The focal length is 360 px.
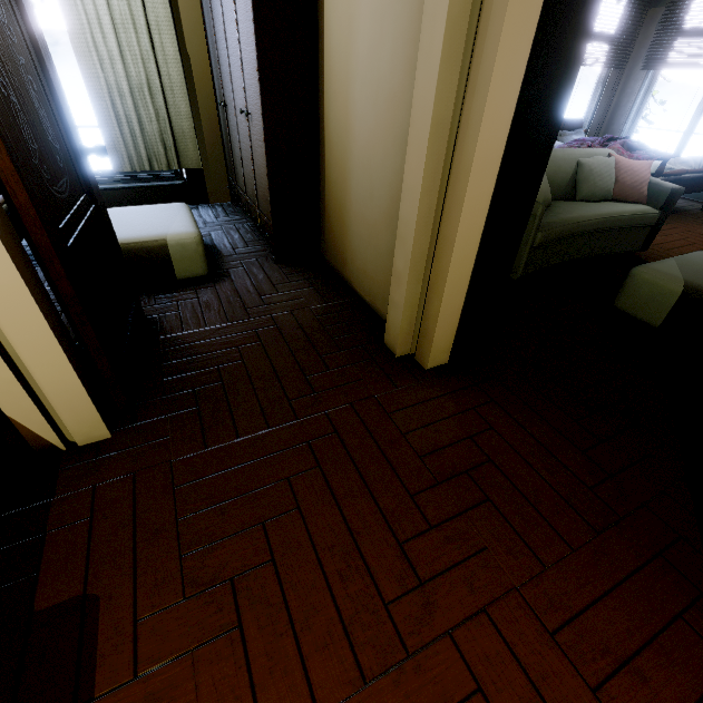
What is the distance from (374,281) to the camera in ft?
8.17

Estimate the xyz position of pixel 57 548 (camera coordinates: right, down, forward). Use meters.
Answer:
(-1.02, 0.69, 1.24)

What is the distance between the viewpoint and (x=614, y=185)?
3462mm

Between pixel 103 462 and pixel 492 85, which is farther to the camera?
pixel 103 462

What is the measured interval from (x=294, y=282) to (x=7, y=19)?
1903 mm

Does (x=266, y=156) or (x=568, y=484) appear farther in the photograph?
(x=266, y=156)

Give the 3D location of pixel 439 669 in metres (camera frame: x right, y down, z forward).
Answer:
(0.25, 0.91, 1.03)

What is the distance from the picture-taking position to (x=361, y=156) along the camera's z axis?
226 centimetres

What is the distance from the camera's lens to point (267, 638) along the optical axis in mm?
1064

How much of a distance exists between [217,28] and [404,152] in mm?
2649

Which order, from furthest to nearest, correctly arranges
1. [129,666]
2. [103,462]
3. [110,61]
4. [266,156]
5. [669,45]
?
[669,45], [110,61], [266,156], [103,462], [129,666]

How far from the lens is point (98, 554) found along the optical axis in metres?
1.23

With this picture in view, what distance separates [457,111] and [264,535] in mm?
1822

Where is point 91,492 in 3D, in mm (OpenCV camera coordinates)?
(-1023, 558, 1404)

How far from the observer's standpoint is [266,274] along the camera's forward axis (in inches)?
118

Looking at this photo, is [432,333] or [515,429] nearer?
[515,429]

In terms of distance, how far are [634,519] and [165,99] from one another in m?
5.03

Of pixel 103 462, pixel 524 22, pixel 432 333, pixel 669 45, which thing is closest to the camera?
pixel 524 22

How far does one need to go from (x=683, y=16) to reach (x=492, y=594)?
8.29 metres

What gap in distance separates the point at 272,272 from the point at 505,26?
2235 mm

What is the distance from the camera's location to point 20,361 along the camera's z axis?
51.9 inches

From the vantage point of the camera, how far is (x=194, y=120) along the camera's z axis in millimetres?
4001

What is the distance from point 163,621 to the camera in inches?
42.8
